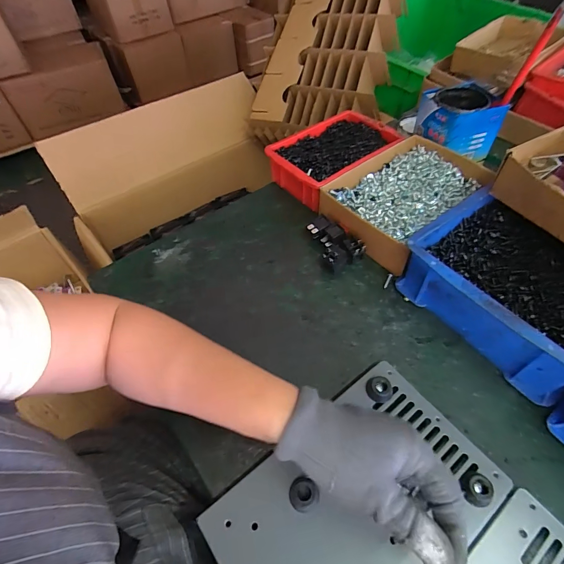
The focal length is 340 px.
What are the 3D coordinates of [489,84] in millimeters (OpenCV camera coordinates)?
(367, -349, 611)

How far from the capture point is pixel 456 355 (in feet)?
1.253

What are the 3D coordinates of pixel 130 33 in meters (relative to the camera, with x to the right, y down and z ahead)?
(-0.916, -1.501, 2.080)

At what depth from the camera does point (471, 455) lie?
0.311 m

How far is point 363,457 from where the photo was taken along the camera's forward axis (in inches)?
8.71

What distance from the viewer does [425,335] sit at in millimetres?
400

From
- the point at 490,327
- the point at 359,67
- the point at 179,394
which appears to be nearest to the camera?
the point at 179,394

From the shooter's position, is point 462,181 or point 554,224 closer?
point 554,224

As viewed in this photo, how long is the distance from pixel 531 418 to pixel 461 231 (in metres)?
0.214

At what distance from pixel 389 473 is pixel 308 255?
1.030ft

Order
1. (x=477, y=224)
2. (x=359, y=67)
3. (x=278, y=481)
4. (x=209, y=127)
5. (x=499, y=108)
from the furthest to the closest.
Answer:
(x=209, y=127), (x=359, y=67), (x=499, y=108), (x=477, y=224), (x=278, y=481)

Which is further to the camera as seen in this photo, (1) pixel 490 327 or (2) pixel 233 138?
(2) pixel 233 138

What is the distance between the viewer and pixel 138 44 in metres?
2.110

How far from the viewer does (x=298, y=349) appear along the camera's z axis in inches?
15.55

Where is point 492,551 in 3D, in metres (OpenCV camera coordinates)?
(0.166, 0.212, 0.270)

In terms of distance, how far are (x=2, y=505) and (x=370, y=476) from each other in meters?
0.204

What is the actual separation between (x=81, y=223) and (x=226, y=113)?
429 millimetres

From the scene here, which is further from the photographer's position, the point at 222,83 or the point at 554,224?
the point at 222,83

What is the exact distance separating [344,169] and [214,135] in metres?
0.482

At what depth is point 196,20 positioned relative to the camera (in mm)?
2144

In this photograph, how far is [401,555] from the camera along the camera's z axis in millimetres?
268

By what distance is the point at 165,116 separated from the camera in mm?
817

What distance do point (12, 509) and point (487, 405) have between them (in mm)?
388
